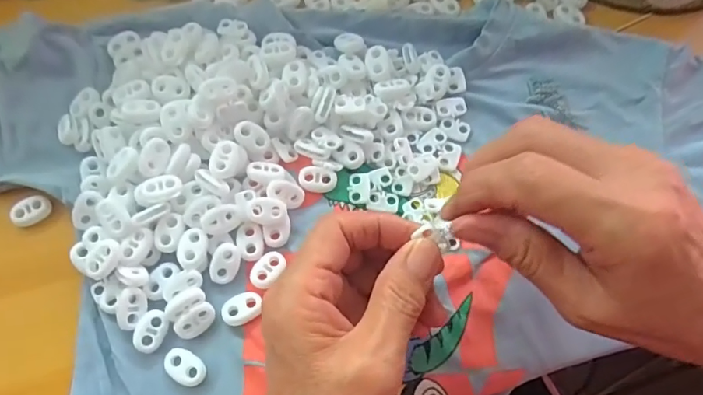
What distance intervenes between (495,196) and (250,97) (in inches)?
6.40

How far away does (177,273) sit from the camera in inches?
10.47

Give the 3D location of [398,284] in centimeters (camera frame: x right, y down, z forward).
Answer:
(2.0, 3.7, 21.2)

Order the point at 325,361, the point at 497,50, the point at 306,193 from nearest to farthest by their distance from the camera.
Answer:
the point at 325,361, the point at 306,193, the point at 497,50

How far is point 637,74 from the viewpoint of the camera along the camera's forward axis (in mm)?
331

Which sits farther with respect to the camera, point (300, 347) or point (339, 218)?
point (339, 218)

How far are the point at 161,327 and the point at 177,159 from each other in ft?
0.308

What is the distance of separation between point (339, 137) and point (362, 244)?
93 millimetres

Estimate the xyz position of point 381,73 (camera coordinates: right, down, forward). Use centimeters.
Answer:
(1.8, -7.6, 30.9)

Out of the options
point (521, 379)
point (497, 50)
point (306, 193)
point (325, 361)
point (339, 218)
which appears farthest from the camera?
point (497, 50)

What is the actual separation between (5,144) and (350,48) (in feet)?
0.717

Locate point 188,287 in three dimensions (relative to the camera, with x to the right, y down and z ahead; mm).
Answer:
(-88, 49, 260)

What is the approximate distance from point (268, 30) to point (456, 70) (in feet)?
0.403

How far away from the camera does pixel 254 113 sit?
295 mm

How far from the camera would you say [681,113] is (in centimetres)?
32.4

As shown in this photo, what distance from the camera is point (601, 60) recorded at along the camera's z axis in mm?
336

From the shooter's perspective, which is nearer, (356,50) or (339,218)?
(339,218)

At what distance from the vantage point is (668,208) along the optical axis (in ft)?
0.596

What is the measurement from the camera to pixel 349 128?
0.967 ft

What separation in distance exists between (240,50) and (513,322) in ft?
0.742

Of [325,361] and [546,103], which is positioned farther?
[546,103]

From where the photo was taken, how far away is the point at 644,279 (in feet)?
0.606

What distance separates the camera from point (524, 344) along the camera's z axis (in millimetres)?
267
